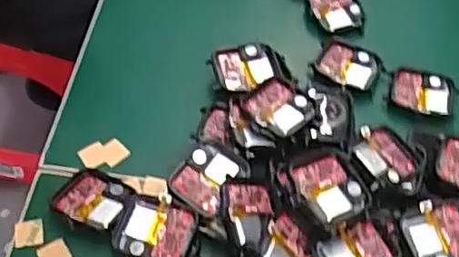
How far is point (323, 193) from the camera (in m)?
0.327
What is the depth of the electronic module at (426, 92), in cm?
40.8
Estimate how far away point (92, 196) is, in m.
0.343
